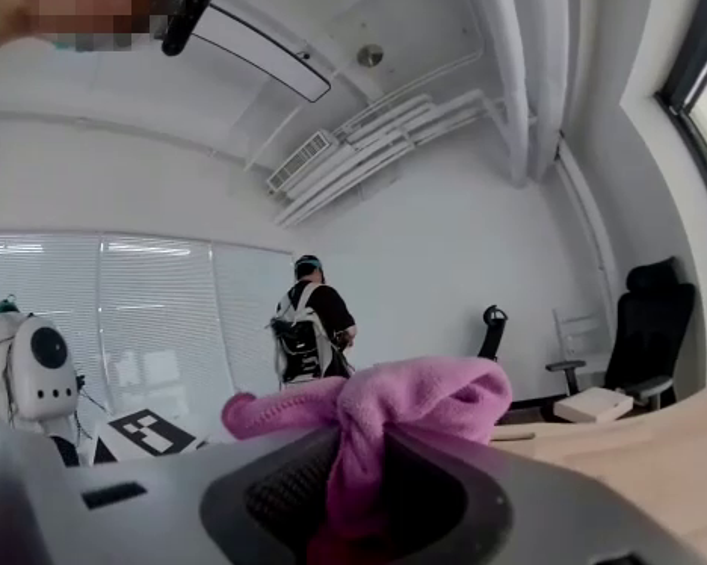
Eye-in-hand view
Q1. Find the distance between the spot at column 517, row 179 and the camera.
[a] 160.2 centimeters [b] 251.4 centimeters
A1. [a] 160.2 centimeters

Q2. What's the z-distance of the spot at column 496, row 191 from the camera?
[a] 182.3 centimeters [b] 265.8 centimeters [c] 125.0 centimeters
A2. [a] 182.3 centimeters

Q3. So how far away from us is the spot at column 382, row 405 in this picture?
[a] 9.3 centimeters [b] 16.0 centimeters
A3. [a] 9.3 centimeters

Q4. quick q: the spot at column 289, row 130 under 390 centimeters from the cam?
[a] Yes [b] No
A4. [a] Yes

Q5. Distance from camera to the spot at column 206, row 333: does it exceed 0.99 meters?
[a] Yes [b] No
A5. [a] Yes

